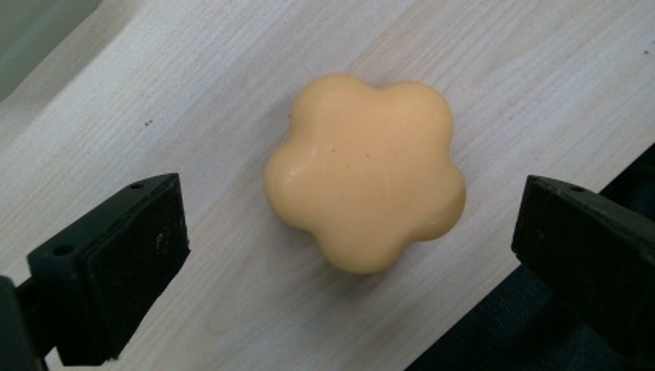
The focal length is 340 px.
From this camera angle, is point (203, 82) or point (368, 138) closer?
point (368, 138)

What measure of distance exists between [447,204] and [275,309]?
0.271 ft

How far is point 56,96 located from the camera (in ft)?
0.426

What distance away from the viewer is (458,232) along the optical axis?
0.450 ft

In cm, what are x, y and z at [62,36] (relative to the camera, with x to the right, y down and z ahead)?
(-10.1, -5.7, 12.6)

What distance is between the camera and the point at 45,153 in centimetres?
13.2

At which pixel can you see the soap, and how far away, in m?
[365, 170], 0.099 m

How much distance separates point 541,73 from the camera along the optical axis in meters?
0.131

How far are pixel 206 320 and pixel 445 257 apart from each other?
0.103 metres

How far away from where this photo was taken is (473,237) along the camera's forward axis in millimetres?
137

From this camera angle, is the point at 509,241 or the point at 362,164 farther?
the point at 509,241

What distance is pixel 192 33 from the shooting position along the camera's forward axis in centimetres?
12.8

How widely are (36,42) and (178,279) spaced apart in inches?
4.02

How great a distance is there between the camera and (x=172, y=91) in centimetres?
13.0

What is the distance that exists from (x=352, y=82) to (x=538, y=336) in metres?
0.148

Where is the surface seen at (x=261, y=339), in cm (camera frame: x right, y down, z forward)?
(-2.8, 6.4, 14.0)

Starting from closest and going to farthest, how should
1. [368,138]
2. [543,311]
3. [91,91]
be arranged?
[368,138], [91,91], [543,311]

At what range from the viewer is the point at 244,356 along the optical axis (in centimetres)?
14.1
